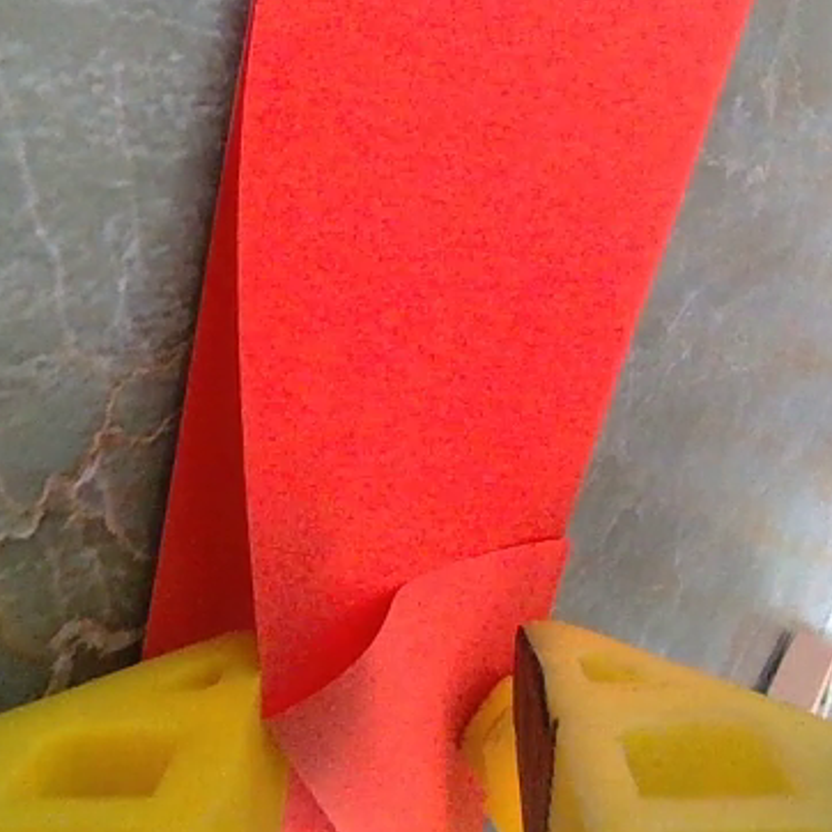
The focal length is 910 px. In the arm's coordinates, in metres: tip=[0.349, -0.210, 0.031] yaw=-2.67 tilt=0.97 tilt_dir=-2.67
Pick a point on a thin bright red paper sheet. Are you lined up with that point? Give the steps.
Thin bright red paper sheet: pixel (456, 244)
Where the gripper would land if it went straight down: (308, 620)
Gap right in the picture ≈ 0.030 m
Gap up in the picture ≈ 0.034 m
Picture right, in the arm's axes = (cos(yaw), sin(yaw)) = (cos(-2.67), sin(-2.67)) = (-0.891, -0.454)
Picture up, in the arm's axes = (-sin(yaw), cos(yaw)) = (0.454, -0.891)
Move = gap right × picture right + gap up × picture up = 0.030 × (-0.891, -0.454) + 0.034 × (0.454, -0.891) = (-0.011, -0.044) m
Target = tip + move = (0.349, -0.210) + (-0.011, -0.044) = (0.338, -0.254) m
Length of the move = √((-0.011)² + (-0.044)²) = 0.045 m
Lined up (within 0.02 m)? 0.045 ≥ 0.02, so no
